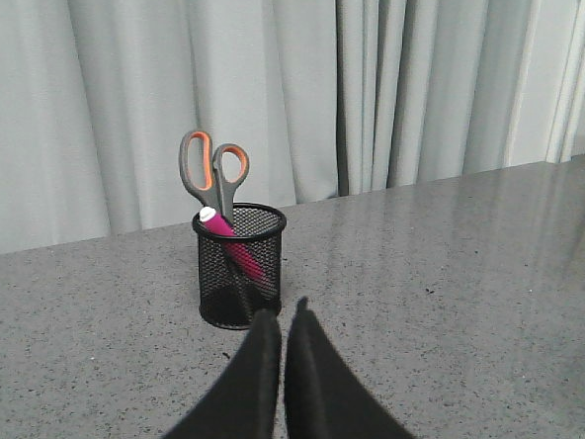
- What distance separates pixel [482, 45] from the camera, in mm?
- 888 millimeters from the camera.
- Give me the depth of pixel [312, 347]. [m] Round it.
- About 0.09 meters from the camera.
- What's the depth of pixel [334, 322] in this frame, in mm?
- 467 millimeters from the camera.
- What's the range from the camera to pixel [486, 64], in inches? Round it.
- It's 36 inches away.
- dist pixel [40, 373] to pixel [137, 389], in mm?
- Looks like 84 millimeters.
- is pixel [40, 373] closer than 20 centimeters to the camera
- No.
